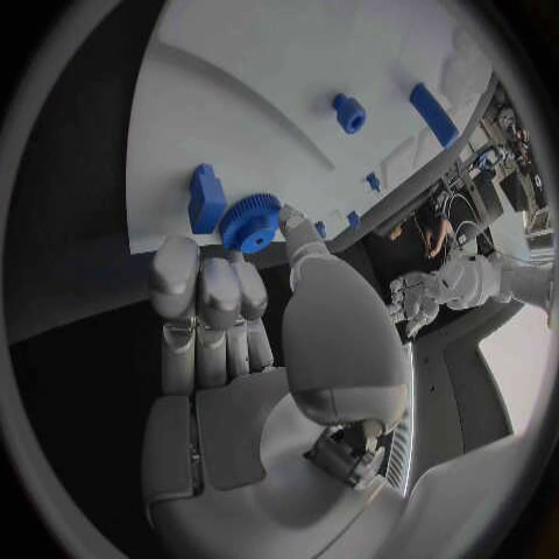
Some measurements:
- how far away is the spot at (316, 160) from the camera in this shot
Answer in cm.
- 10.7cm
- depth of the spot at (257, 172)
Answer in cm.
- 9.5cm
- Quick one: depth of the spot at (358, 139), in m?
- 0.092m
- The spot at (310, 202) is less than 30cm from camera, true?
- yes
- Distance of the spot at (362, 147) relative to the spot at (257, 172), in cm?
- 9.6cm
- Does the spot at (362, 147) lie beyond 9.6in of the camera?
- no
